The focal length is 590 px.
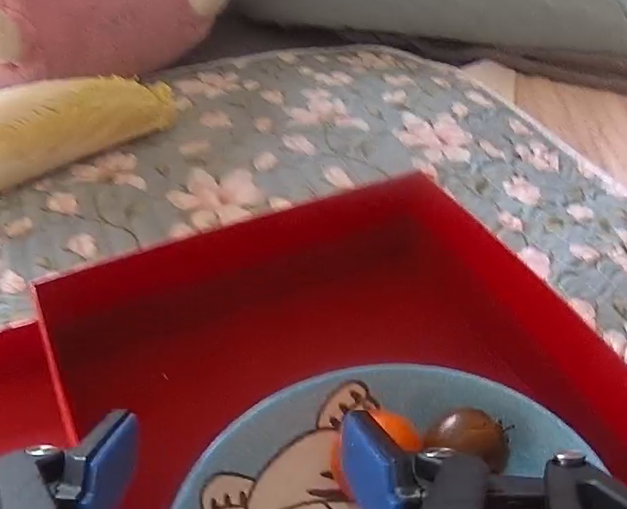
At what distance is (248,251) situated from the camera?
324mm

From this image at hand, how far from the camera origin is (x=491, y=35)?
691 millimetres

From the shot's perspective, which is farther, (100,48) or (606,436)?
(100,48)

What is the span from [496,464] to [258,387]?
0.424 feet

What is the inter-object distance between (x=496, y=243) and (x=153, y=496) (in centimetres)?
21.8

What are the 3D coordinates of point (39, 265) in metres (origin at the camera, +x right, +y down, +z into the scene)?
(-0.189, 0.006, 0.383)

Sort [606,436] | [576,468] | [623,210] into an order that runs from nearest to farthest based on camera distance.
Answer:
1. [576,468]
2. [606,436]
3. [623,210]

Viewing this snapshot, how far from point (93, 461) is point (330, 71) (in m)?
0.582

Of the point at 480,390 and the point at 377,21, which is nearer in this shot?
the point at 480,390

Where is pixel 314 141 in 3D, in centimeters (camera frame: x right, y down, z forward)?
(0.2, -9.8, 51.3)

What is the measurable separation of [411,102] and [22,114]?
351 mm

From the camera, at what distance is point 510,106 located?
0.570 meters

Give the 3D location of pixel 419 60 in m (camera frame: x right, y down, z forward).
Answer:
(0.131, -0.232, 0.682)

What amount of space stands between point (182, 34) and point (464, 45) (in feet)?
1.149

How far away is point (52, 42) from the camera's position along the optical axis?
54.0cm

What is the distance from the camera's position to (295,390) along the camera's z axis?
268 millimetres

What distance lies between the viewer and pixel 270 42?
2.364 ft

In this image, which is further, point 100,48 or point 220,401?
point 100,48

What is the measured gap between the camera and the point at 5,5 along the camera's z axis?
0.521 m

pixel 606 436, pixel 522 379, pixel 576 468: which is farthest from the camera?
pixel 522 379

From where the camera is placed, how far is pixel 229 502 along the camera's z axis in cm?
23.7

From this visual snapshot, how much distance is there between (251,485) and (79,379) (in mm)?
118

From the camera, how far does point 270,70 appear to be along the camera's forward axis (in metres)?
0.645
